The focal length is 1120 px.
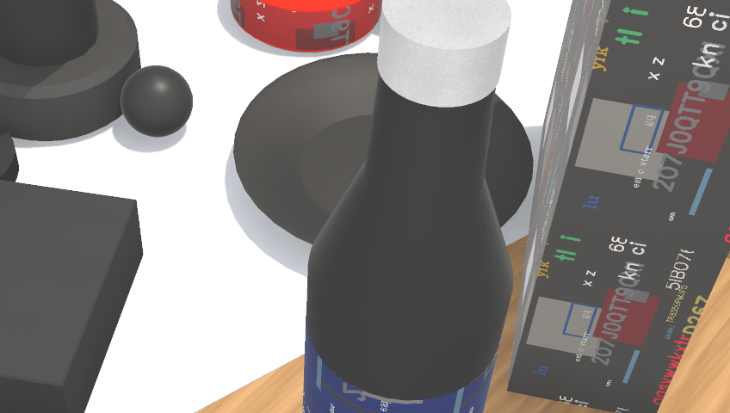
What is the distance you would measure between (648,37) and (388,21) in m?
0.106

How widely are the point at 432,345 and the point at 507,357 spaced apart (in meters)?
0.179

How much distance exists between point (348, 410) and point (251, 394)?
129mm

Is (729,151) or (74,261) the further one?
(74,261)

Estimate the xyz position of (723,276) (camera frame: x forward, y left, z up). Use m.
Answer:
(0.516, -0.165, -0.032)

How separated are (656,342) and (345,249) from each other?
0.170 m

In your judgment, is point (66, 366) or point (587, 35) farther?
point (66, 366)

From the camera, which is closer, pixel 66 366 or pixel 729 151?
pixel 729 151

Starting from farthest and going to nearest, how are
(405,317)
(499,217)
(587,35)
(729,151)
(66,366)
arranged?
(499,217), (66,366), (587,35), (729,151), (405,317)

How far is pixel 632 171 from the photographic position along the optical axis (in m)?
0.365

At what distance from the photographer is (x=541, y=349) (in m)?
0.440

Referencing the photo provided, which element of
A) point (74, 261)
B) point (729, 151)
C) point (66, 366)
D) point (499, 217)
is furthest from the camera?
point (499, 217)

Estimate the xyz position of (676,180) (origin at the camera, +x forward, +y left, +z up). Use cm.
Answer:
(36.4, -10.1, 0.9)

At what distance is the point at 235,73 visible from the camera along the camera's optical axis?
1.946 ft

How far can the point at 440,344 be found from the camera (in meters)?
0.306

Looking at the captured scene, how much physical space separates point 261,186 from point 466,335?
8.86 inches

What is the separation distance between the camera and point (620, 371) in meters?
0.439

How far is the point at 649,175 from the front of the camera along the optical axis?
36.5 centimetres

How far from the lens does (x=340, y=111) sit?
0.568 meters

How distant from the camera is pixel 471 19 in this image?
257 mm

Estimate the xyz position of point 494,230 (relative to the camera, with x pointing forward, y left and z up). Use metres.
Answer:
(0.306, -0.035, -0.006)

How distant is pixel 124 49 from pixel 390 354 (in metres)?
0.295

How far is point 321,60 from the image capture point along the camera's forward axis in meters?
0.575
